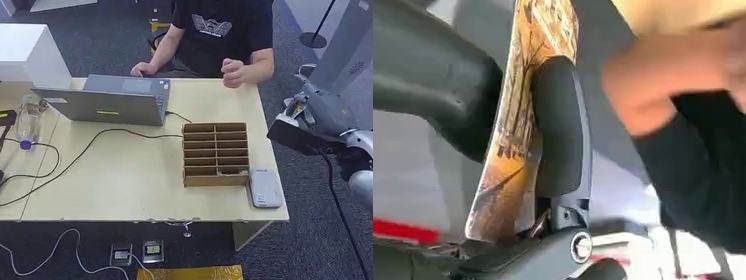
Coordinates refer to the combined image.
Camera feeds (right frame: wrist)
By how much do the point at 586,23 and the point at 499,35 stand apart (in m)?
0.396

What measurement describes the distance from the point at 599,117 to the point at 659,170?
6.070 feet

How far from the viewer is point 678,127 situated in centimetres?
70.2

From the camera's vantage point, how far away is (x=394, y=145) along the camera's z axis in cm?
270.3

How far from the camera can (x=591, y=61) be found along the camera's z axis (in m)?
1.998

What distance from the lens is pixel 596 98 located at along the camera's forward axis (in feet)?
7.644

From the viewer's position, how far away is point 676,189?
0.723 metres

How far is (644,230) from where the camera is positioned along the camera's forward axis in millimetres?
5040

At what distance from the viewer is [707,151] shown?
727 mm

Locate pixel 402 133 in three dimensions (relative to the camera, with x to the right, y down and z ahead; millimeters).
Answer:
(-955, -41, 2554)

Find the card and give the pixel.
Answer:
[522, 110]

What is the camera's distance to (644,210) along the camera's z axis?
4.737m

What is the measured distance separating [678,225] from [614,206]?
375.6 cm

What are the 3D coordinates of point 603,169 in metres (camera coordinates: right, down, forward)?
(0.341, 0.239, 3.420)
